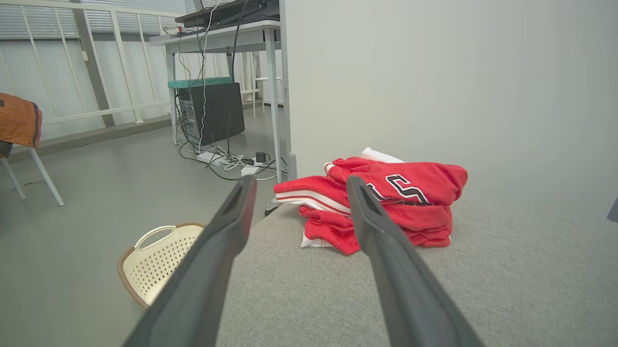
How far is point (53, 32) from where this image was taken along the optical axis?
1768 mm

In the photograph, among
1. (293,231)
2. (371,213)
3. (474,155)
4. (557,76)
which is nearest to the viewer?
(371,213)

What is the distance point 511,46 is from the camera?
540 millimetres

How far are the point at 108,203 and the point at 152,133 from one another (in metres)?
1.431

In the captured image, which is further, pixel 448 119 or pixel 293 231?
pixel 448 119

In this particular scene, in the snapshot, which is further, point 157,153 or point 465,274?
point 157,153

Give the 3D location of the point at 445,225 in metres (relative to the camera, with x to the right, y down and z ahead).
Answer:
(0.175, 0.073, 0.297)

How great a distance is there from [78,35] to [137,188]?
5.457ft

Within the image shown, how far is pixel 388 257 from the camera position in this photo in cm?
6.7

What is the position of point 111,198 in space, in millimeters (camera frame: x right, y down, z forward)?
(-1089, 169, 1282)

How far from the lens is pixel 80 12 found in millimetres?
1836

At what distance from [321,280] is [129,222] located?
1174 mm

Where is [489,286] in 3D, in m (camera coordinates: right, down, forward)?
(0.194, 0.126, 0.244)

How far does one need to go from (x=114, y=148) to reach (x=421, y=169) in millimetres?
2628

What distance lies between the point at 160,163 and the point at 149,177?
0.245 metres

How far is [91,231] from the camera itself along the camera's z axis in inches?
40.67

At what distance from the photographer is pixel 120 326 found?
62.6 cm

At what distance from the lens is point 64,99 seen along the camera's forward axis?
2.008 metres

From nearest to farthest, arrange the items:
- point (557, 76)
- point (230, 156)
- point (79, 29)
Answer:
point (557, 76) → point (230, 156) → point (79, 29)

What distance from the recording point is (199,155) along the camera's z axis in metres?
1.703

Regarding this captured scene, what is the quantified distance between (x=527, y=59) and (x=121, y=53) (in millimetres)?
2876

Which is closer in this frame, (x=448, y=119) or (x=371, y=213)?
(x=371, y=213)

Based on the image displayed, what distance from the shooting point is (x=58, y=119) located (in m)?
2.014
